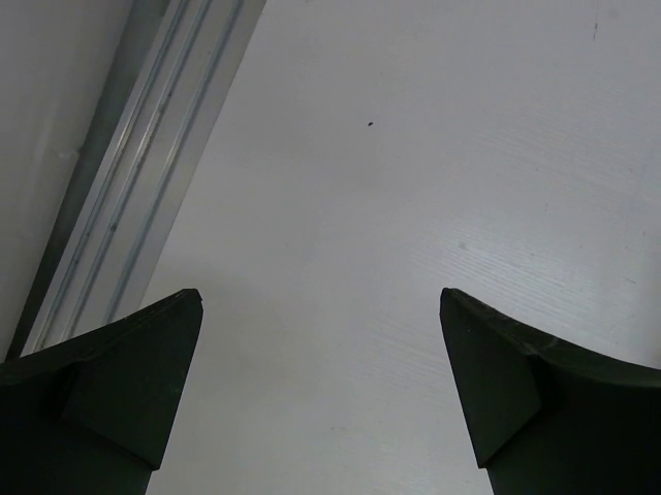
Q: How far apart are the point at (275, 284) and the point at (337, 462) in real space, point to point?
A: approx 0.163 metres
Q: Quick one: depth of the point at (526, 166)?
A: 0.361 metres, roughly.
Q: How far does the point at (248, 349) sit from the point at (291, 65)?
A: That's roughly 0.262 metres.
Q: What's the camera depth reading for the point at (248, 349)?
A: Roughly 0.355 metres from the viewpoint.
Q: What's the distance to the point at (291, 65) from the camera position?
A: Approximately 0.373 metres.
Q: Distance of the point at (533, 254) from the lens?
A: The depth is 0.356 metres.
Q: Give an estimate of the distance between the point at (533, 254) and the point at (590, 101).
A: I get 0.151 metres.
